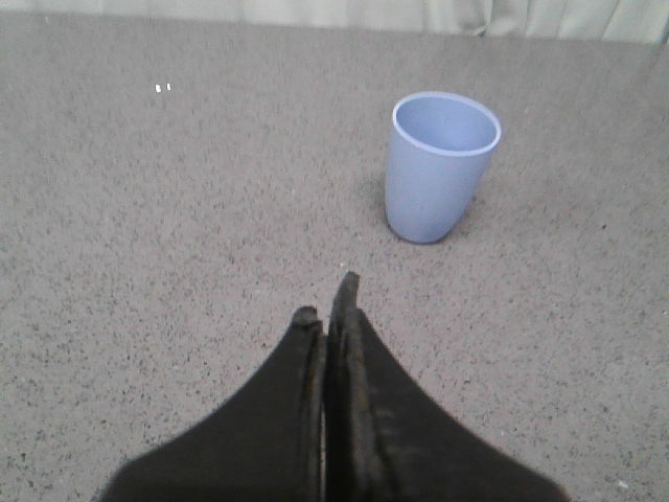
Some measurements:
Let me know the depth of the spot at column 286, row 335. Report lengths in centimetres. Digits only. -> 10.9
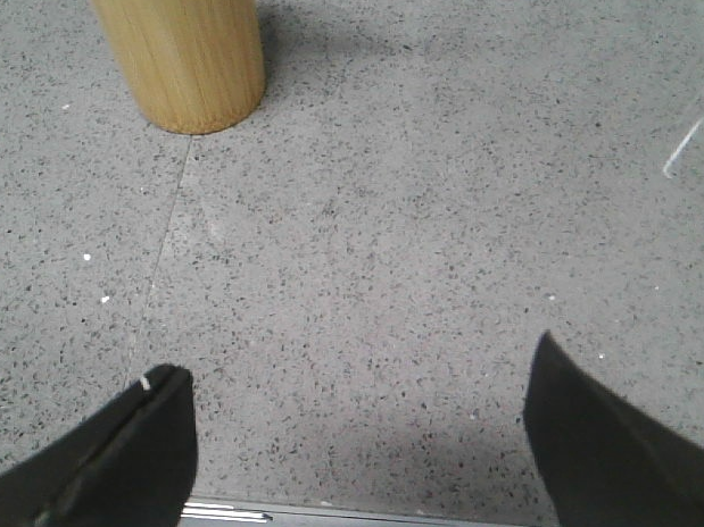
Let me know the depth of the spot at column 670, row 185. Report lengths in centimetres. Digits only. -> 31.3
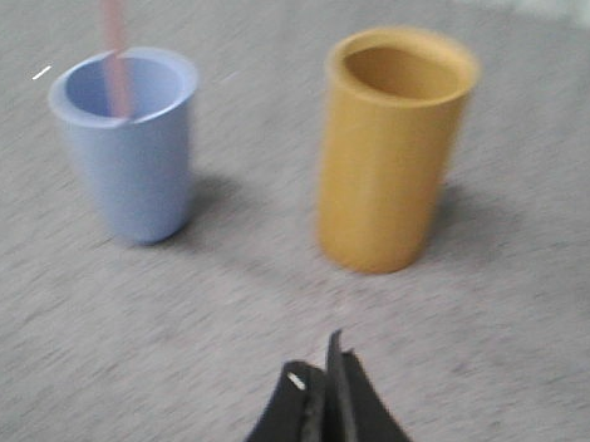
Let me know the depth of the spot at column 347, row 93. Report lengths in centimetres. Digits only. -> 33.1
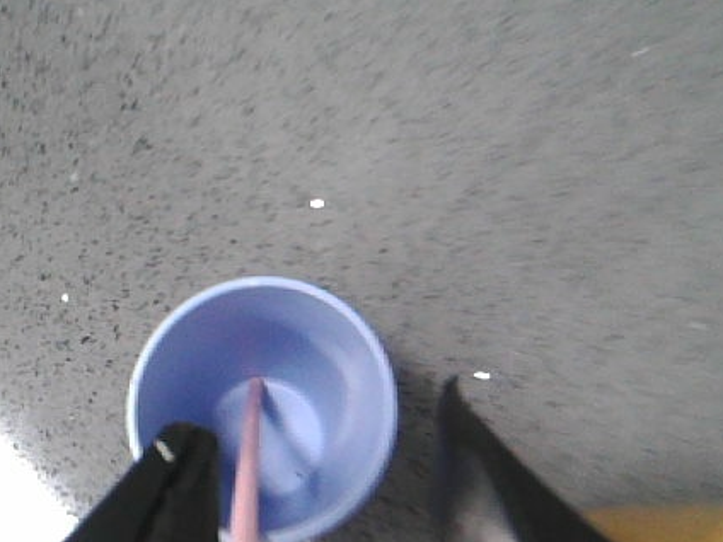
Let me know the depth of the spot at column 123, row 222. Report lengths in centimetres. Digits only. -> 36.3
